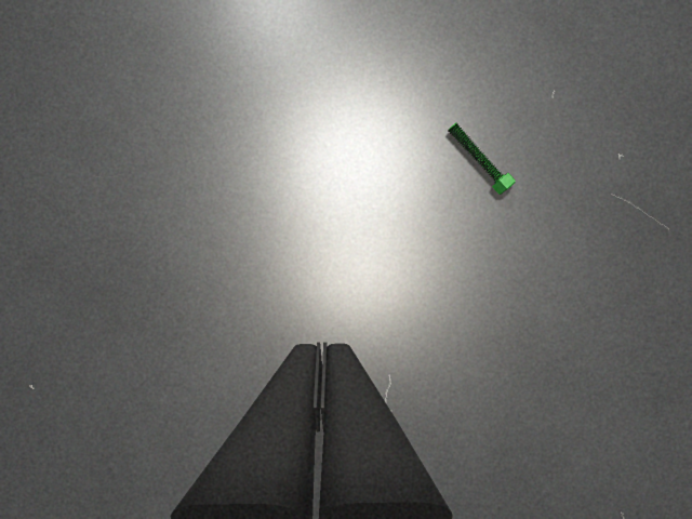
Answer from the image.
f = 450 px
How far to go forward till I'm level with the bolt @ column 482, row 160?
About 10.9 cm.
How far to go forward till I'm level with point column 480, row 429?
About 2.3 cm.
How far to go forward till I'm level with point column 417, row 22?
About 16.6 cm.
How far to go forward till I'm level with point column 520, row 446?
About 1.8 cm.
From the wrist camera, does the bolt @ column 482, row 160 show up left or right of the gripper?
Right.
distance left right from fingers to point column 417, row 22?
Right by 4.3 cm.
